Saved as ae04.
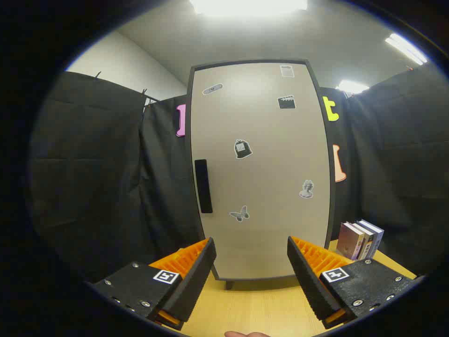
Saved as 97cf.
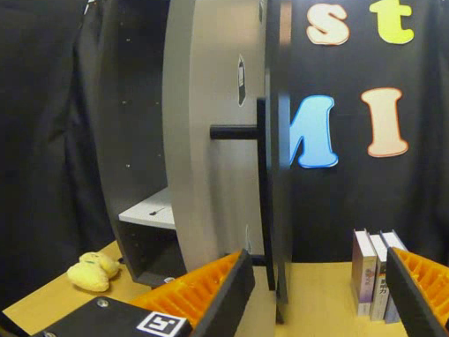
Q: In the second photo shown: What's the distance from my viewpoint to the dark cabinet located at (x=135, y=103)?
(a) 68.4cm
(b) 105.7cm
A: a
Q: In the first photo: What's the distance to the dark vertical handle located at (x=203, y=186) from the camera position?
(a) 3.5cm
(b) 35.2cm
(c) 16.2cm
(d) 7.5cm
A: b
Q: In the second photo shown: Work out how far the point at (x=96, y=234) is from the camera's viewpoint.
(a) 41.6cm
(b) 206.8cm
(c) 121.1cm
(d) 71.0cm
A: c
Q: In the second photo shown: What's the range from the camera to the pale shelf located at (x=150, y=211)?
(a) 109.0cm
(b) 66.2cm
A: b
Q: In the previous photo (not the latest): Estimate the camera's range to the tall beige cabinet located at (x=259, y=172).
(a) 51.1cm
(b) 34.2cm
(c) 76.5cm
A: b
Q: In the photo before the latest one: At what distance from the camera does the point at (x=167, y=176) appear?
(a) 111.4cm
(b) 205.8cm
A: a
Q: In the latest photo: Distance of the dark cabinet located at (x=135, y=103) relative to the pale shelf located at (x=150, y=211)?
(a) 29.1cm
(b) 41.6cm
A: a
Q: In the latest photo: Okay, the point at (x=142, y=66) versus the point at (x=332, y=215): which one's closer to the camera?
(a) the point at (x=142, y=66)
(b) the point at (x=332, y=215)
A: a
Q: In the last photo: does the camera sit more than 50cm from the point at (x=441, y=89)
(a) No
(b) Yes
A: b
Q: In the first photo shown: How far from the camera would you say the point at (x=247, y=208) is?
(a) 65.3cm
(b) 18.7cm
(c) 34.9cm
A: c
